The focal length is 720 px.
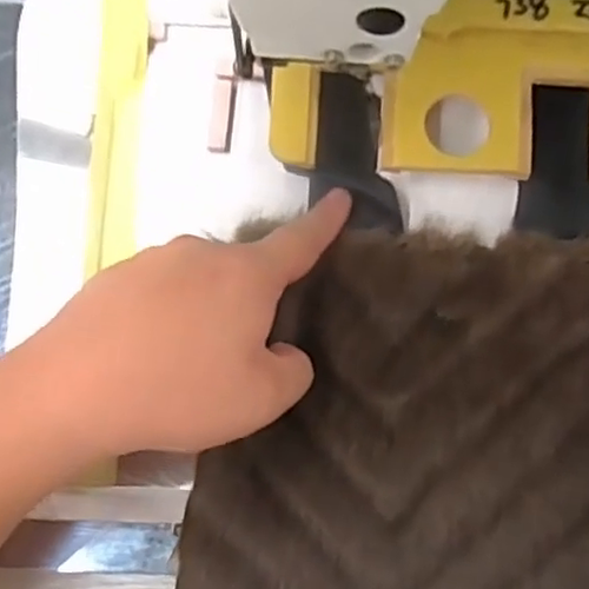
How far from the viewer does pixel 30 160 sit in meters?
0.39

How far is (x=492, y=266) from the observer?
349mm

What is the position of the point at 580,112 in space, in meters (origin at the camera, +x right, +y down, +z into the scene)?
(0.146, -0.092, 0.367)

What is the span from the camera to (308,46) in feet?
0.96

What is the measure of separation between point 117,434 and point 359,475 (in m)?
0.12

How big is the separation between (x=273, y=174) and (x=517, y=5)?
0.482 ft

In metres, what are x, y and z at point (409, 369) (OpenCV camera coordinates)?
(0.055, 0.036, 0.340)

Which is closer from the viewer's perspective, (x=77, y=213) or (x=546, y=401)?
(x=546, y=401)

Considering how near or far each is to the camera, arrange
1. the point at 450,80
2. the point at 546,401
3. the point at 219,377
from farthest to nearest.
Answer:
the point at 450,80 > the point at 546,401 > the point at 219,377

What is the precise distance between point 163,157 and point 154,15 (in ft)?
0.25

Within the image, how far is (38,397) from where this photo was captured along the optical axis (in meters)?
0.26

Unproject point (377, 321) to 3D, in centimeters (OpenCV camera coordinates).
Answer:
(4.0, 1.3, 34.4)

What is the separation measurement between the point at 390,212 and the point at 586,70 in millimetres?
120

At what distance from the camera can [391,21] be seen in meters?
0.28

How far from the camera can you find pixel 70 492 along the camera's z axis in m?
0.35

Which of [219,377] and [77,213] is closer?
[219,377]

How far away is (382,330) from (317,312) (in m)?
0.03

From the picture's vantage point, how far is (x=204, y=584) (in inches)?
12.50

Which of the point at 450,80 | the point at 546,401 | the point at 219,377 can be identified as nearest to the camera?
the point at 219,377

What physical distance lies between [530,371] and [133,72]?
253 mm

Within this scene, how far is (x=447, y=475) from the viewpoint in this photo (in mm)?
326

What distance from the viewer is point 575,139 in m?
0.37
